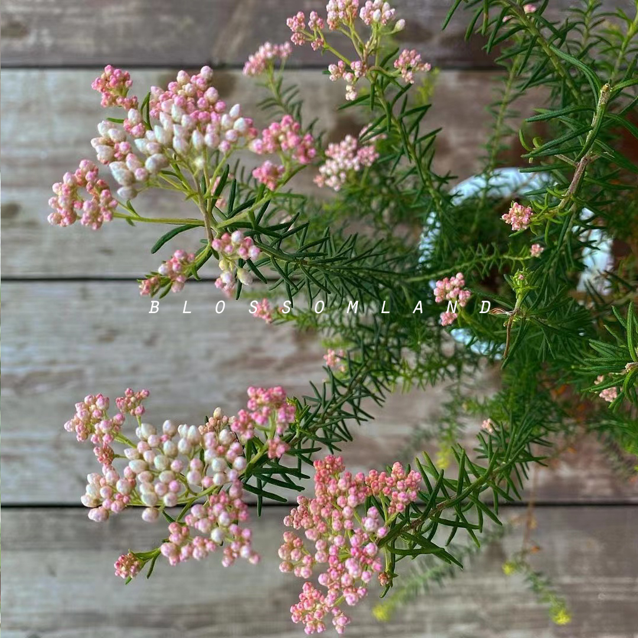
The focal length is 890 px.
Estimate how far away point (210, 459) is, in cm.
39.0
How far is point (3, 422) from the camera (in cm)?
72.5
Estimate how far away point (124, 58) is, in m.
0.72
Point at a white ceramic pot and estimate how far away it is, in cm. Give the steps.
Location: (515, 191)
Edge pixels: (430, 214), (608, 267)
Span in the image = sqrt((608 - 430)^2 + (267 - 214)^2) = 186 px
True span: about 12.8 cm
Distance = focal length * true span / span in the image = 890 * 12.8 / 186 = 61.2 cm
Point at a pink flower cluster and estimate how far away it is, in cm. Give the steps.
Location: (181, 471)
Edge pixels: (87, 479), (285, 452)
Span in the image = sqrt((285 - 87)^2 + (479 - 452)^2) = 200 px
True span: about 8.8 cm
Distance = focal length * true span / span in the image = 890 * 8.8 / 200 = 39.2 cm
